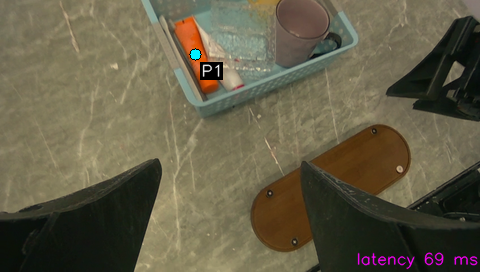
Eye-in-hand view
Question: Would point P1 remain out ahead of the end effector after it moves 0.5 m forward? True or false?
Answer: false

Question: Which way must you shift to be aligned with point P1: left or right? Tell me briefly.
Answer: From what I can see, left.

